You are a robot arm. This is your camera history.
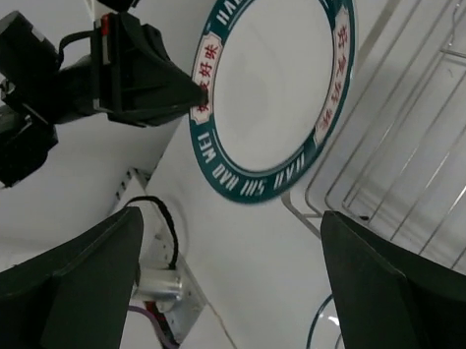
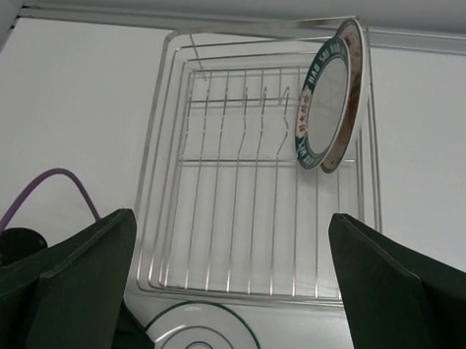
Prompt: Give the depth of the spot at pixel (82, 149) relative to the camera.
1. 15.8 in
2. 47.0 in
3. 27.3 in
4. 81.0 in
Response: 3

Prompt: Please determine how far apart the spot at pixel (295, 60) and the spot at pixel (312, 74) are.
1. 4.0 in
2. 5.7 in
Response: 1

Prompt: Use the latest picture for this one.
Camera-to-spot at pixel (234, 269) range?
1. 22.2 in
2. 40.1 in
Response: 1

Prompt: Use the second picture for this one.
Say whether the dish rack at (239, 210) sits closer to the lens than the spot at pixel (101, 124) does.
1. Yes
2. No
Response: 1

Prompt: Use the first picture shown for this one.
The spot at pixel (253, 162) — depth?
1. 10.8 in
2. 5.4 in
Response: 1

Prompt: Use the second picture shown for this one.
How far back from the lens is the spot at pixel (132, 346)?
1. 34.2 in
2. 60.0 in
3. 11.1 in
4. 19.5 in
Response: 4

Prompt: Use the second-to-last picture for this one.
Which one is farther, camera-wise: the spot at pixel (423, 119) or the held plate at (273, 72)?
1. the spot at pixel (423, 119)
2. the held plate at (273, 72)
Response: 1

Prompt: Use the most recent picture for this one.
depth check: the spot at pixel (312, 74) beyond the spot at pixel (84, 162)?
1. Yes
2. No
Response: 2

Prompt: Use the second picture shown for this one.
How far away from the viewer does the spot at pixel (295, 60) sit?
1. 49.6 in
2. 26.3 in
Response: 2

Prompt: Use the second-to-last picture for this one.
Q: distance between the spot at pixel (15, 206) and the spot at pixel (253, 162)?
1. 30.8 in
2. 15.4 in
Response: 1

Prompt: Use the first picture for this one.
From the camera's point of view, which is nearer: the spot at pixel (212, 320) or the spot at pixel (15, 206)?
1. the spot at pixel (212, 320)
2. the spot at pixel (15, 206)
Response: 1

